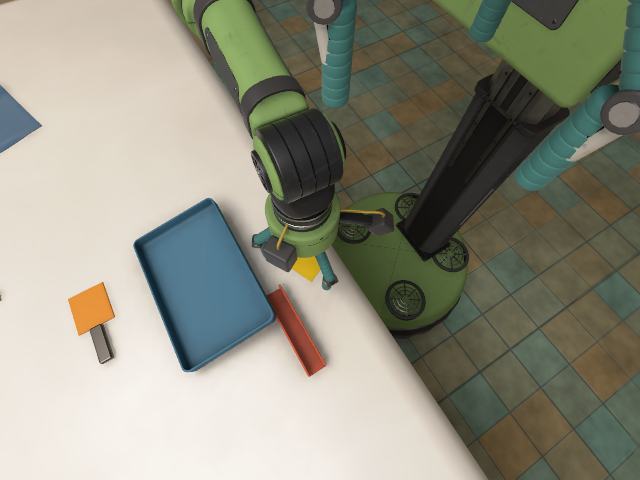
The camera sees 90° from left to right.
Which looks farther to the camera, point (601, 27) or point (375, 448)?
point (375, 448)

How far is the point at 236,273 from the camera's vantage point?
1.564 feet

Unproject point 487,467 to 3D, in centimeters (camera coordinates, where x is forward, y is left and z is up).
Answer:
(111.3, -57.9, -78.6)

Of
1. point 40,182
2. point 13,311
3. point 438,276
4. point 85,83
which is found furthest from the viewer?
point 438,276

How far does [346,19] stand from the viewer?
0.406 feet

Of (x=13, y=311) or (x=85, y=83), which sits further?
(x=85, y=83)

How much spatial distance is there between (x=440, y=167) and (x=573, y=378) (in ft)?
3.426

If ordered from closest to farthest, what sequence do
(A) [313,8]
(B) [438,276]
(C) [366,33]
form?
(A) [313,8] → (B) [438,276] → (C) [366,33]

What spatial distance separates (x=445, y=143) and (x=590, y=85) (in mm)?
1465

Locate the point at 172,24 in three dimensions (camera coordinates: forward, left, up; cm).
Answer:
(74.4, 34.1, 49.8)

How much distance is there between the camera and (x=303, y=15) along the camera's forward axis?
2.099 m

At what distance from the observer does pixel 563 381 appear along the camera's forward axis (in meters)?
1.227

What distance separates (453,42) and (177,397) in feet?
7.779

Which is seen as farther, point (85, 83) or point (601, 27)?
point (85, 83)

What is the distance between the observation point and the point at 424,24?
2.077 meters

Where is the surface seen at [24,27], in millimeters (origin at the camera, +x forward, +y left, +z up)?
(727, 667, 480)

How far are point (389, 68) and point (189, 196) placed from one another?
1.768 metres

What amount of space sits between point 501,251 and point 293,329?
4.260 feet

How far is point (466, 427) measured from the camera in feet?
3.811

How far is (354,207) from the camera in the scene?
1.253 metres

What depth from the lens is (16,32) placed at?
0.720m

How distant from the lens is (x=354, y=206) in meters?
1.255

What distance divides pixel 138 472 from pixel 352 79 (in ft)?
6.408
